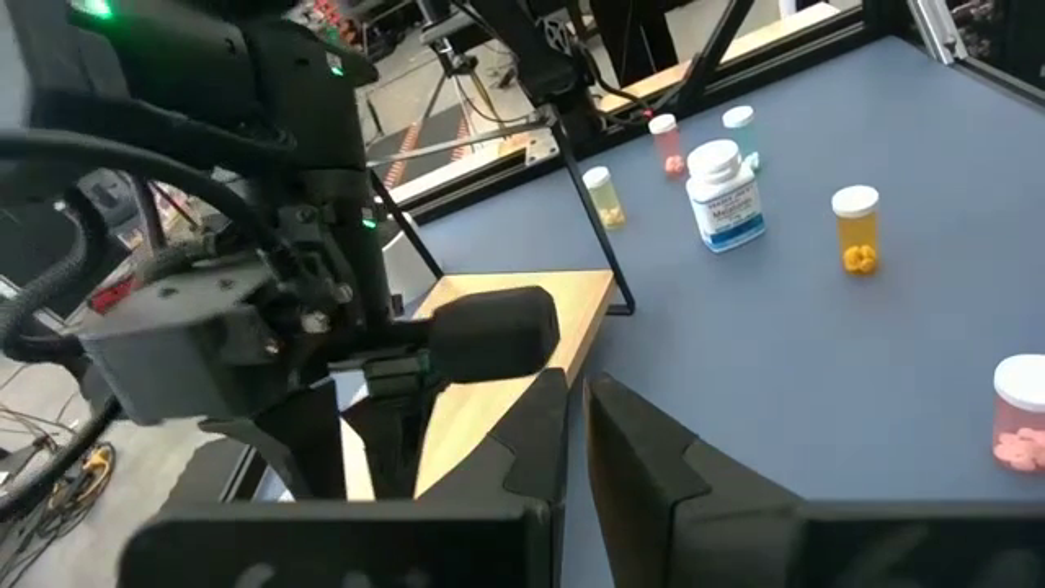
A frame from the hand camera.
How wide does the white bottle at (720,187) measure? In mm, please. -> 52
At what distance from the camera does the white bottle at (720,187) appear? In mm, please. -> 417
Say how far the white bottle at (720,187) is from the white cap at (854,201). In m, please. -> 0.099
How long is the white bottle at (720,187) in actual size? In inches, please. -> 3.5
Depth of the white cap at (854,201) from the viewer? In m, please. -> 0.342
